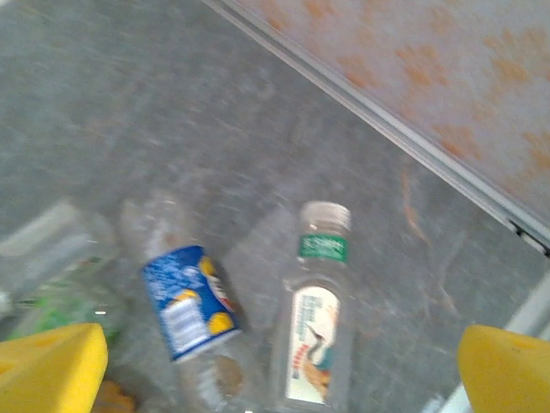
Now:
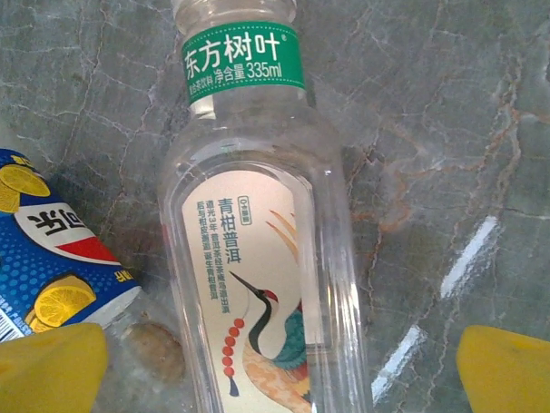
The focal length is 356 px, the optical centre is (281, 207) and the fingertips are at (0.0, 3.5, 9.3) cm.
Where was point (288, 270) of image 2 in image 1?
[331, 330]
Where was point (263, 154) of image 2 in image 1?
[332, 284]
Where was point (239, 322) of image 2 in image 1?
[305, 346]
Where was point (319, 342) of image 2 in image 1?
[336, 362]
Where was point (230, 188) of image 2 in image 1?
[316, 293]
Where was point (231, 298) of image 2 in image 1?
[305, 335]
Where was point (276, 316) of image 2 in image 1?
[322, 347]
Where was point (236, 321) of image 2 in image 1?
[304, 345]
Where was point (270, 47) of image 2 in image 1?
[337, 246]
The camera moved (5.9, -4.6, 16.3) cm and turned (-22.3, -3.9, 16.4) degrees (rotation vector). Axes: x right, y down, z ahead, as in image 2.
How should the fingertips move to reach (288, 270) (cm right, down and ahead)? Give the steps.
Match in image 1: (331, 330)
Lens distortion: small
Without the rotation = (331, 330) rotated by (22.3, 3.9, -16.4) degrees = (365, 168)
Parallax in y = 168 - 270 = -102 px
Pixels from centre = 168 - 207 = -39 px
Depth = (focal length * move down - pixels from centre * move ahead) / parallax = (356 * (-4.6) - (-39) * 16.3) / (-102) = (-1637.6 - (-635.7)) / (-102) = -1001.9 / (-102) = 9.8 cm
Right of the camera = (x - centre x) * depth / focal length = (288 - 281) * 9.8 / 356 = 0.2 cm
Down from the camera = (y - centre y) * depth / focal length = (270 - 207) * 9.8 / 356 = 1.7 cm
Offset = (right, down, depth) - fingertips = (0.2, 1.7, 9.8) - (0.0, 3.5, 9.3) = (0.2, -1.8, 0.5) cm
Would closing now pinch that exact spot? maybe
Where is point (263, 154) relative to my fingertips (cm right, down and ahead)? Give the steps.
Match in image 1: (332, 284)
Lens distortion: small
Without the rotation = (332, 284) rotated by (22.3, 3.9, -16.4) degrees = (357, 124)
Parallax in x = 357 - 263 = 94 px
Pixels from centre = 357 - 281 = 76 px
Depth = (focal length * move right - pixels from centre * move ahead) / parallax = (356 * 5.9 - 76 * 16.3) / 94 = (2100.4 - 1238.8) / 94 = 861.6 / 94 = 9.2 cm
Right of the camera = (x - centre x) * depth / focal length = (263 - 281) * 9.2 / 356 = -0.5 cm
Down from the camera = (y - centre y) * depth / focal length = (154 - 207) * 9.2 / 356 = -1.4 cm
Offset = (right, down, depth) - fingertips = (-0.5, -1.4, 9.2) - (0.0, 3.5, 9.3) = (-0.5, -4.9, -0.1) cm
Would closing now pinch that exact spot? no
